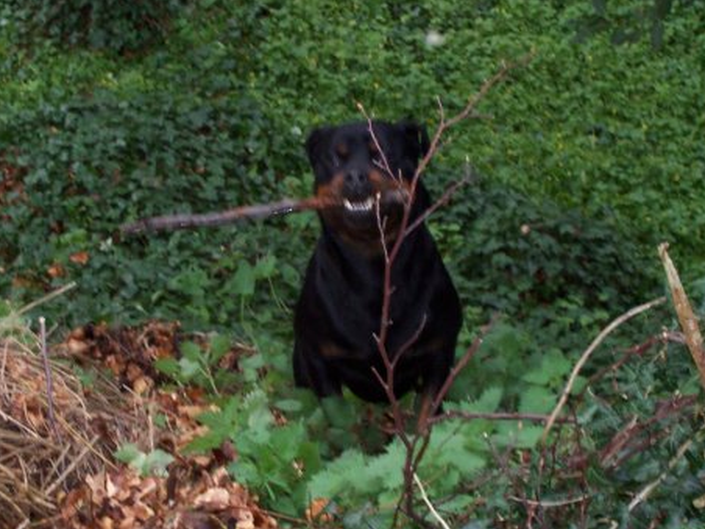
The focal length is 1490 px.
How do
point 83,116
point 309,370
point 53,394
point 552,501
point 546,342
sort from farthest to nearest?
point 83,116, point 546,342, point 309,370, point 53,394, point 552,501

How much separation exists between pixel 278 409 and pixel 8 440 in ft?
4.95

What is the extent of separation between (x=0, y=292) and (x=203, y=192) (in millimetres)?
1398

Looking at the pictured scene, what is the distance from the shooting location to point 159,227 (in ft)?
12.9

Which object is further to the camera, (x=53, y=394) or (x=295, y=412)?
(x=295, y=412)

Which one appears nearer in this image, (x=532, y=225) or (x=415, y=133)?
(x=415, y=133)

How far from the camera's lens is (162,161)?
8740mm

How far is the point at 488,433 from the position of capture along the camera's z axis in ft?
15.2

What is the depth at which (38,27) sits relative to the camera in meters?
10.7

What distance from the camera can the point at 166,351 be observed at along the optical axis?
22.0 ft

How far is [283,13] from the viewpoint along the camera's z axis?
11.0m

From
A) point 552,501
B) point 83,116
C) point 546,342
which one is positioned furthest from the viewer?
point 83,116

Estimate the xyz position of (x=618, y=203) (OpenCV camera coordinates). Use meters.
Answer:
(1.63, -0.37, 9.12)

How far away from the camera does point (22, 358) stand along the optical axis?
540cm

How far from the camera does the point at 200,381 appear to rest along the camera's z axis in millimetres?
6171

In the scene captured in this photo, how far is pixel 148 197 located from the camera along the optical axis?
843 centimetres

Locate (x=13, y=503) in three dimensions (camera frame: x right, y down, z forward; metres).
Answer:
(-1.00, 0.70, 4.38)

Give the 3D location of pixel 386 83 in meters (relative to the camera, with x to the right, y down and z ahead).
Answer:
(0.23, -1.24, 10.28)

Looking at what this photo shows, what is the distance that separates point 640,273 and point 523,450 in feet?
11.8

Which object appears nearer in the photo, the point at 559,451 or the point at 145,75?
the point at 559,451

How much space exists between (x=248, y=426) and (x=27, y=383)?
0.80m

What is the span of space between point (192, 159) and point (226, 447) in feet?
13.2

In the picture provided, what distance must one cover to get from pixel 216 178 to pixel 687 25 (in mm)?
4510
